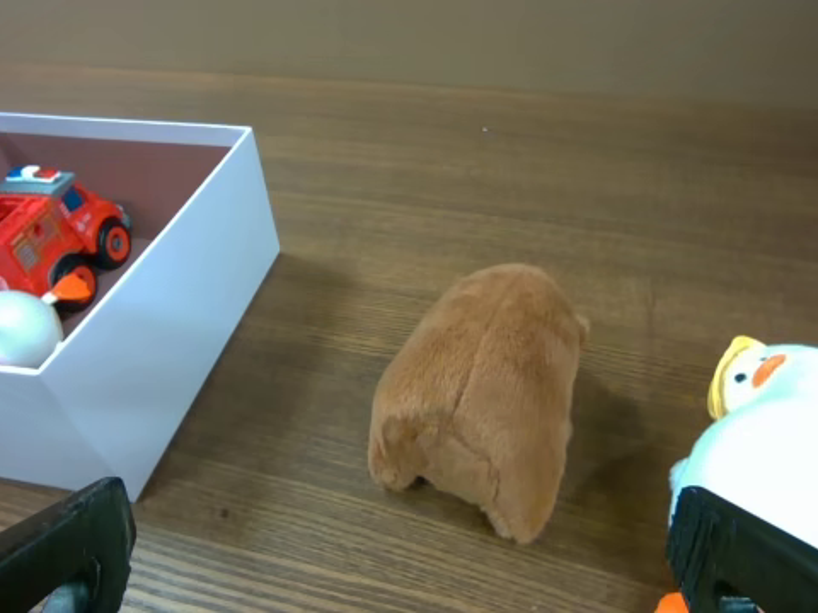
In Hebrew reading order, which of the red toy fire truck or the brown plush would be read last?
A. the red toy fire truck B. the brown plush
A.

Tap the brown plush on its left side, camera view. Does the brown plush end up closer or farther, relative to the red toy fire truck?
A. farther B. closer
A.

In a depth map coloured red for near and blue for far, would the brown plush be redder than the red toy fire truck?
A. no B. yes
B.

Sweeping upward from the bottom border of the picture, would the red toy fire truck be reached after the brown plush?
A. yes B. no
A.

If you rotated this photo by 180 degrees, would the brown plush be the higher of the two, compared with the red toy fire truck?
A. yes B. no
A.

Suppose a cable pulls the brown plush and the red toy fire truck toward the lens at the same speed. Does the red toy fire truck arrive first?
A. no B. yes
A.

